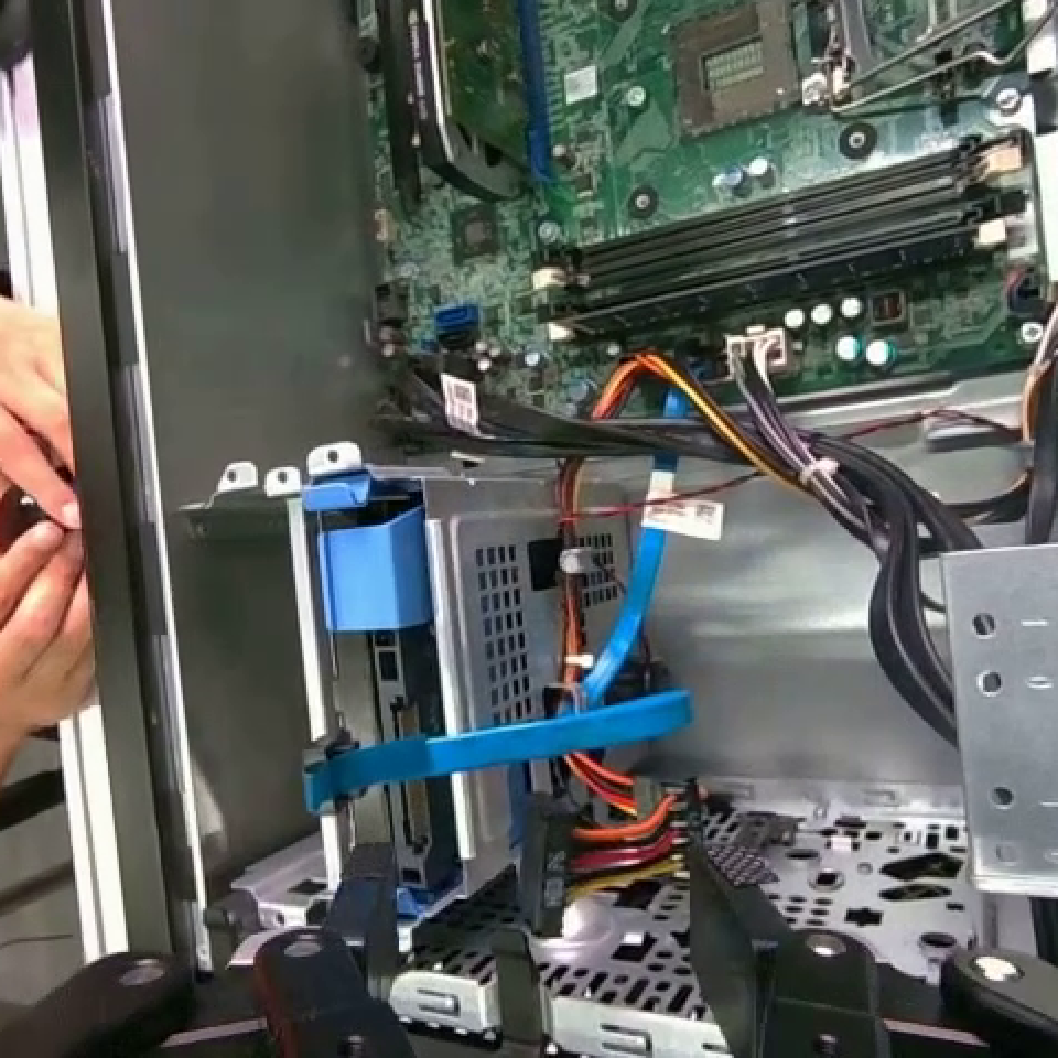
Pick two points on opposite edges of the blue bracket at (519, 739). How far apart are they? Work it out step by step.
Real size ~ 8.6 cm
Opposite edges: (304, 786), (690, 703)
Apparent size = sqrt((690 - 304)**2 + (786 - 703)**2) = 395 px
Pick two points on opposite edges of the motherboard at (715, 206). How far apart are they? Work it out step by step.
Real size ~ 24.8 cm
Opposite edges: (378, 206), (1030, 206)
Apparent size = 1030 - 378 = 652 px
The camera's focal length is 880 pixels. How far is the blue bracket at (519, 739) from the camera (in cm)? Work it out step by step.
Depth = focal length * real size / apparent size = 880 * 8.6 / 395 = 19.2 cm
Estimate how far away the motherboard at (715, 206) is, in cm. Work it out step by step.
Depth = focal length * real size / apparent size = 880 * 24.8 / 652 = 33.5 cm
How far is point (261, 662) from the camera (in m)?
0.29
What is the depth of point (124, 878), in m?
0.25
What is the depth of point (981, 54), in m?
0.26
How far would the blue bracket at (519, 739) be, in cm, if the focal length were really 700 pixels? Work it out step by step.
Depth = focal length * real size / apparent size = 700 * 8.6 / 395 = 15.2 cm
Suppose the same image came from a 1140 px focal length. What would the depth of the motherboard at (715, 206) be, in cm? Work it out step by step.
Depth = focal length * real size / apparent size = 1140 * 24.8 / 652 = 43.4 cm
